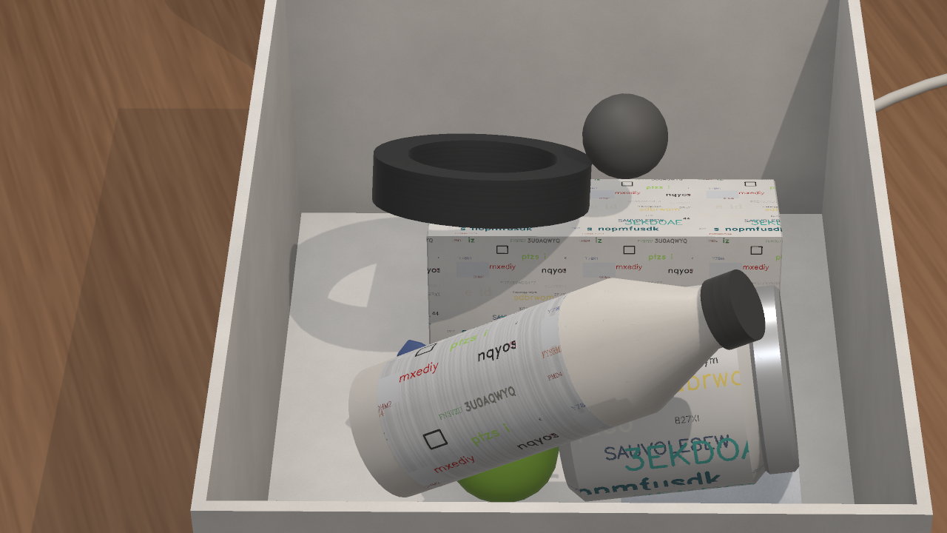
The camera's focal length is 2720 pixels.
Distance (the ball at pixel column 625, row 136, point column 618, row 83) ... 0.1 m
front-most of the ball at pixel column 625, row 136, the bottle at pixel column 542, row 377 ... The bottle
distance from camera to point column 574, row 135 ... 1.5 m
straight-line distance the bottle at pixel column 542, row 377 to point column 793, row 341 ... 0.3 m
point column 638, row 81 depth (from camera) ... 1.4 m
